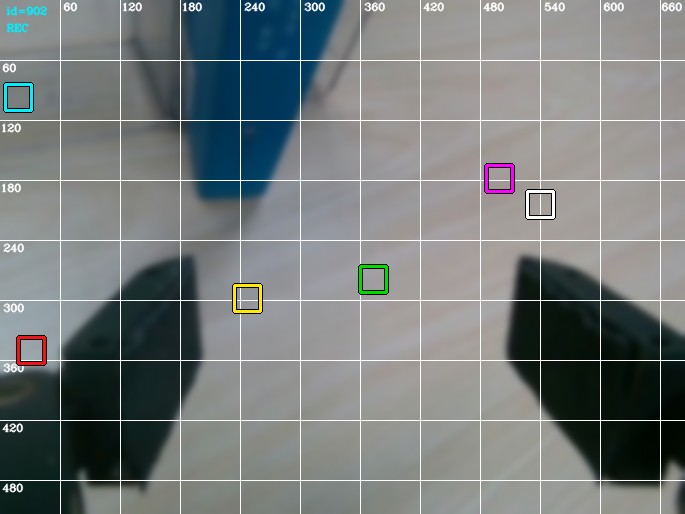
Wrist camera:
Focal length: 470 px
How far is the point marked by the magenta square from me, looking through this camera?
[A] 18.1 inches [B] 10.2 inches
B
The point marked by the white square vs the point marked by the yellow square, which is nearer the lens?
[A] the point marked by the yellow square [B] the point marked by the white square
A
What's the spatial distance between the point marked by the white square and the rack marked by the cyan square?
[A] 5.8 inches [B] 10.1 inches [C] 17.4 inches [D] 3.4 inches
B
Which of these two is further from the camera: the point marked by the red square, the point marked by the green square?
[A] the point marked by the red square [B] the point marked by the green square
B
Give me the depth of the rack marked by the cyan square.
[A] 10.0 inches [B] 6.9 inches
B
